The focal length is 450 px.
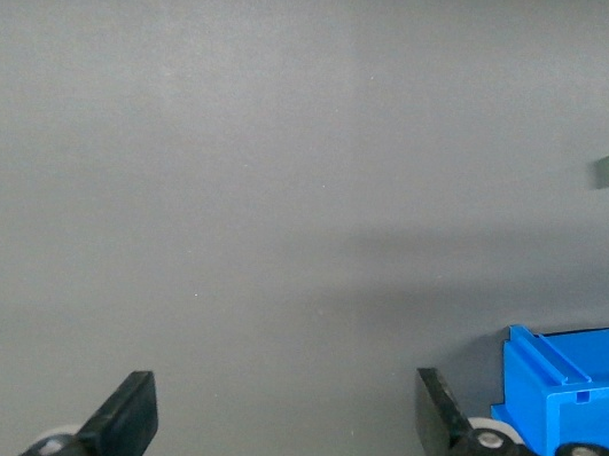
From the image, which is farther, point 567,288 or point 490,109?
point 567,288

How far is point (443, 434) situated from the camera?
117mm

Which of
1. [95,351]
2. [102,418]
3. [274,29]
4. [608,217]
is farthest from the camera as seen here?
[95,351]

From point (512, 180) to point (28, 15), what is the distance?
59.0 centimetres

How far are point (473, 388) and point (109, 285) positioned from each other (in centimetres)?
49.6

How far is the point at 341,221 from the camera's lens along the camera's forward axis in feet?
1.795

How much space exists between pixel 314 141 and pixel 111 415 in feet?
1.441

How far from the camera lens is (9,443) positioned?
0.615m

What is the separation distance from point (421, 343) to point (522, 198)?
22.3cm

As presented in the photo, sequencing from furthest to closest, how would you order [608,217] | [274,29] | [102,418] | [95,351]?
1. [95,351]
2. [608,217]
3. [274,29]
4. [102,418]

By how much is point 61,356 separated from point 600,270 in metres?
0.709

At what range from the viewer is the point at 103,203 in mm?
545

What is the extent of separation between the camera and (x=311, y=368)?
587 millimetres

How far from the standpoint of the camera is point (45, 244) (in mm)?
557

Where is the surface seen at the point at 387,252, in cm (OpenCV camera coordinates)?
(10.3, 3.1, 55.3)

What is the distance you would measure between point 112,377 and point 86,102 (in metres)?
0.353

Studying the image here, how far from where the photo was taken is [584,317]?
566 mm

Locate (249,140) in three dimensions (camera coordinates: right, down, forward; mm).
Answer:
(-65, -104, 530)

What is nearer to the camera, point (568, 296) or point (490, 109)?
point (490, 109)

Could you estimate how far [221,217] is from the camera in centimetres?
54.9

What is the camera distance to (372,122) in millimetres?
521

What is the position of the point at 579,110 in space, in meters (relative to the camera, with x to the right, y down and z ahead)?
(0.326, -0.139, 0.516)

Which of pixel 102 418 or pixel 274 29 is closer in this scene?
pixel 102 418
